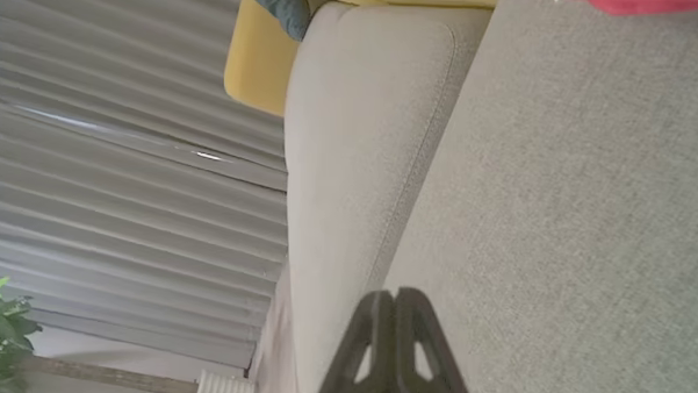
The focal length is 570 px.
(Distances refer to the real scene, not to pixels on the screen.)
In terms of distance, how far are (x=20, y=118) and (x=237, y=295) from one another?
1.759m

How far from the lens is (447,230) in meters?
0.317

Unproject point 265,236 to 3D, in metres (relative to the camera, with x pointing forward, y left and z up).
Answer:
(4.081, 0.585, -0.288)

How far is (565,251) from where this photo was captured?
20.3 centimetres

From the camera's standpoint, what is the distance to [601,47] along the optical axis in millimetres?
225

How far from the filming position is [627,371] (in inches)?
6.24

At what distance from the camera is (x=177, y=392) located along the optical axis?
11.885 ft

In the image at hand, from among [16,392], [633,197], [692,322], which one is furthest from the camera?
[16,392]

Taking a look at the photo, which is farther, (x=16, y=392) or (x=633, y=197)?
(x=16, y=392)

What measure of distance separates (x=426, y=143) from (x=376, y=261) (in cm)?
14.0

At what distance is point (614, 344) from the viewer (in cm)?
16.7

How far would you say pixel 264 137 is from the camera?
12.766ft

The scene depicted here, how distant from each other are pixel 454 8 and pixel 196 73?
10.736 ft

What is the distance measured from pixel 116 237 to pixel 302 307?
11.404ft

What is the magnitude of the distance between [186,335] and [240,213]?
103.4 centimetres

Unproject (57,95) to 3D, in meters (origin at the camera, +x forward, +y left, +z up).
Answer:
(3.688, 1.768, 0.601)

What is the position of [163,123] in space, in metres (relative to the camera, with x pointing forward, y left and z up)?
(3.801, 1.173, 0.450)

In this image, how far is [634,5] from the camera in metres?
0.159

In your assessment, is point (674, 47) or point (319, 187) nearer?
point (674, 47)

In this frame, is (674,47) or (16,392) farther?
(16,392)

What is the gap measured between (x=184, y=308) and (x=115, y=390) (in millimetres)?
750

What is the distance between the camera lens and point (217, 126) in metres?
3.840

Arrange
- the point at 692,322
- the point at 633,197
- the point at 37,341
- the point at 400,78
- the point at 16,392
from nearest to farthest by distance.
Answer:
the point at 692,322 → the point at 633,197 → the point at 400,78 → the point at 16,392 → the point at 37,341
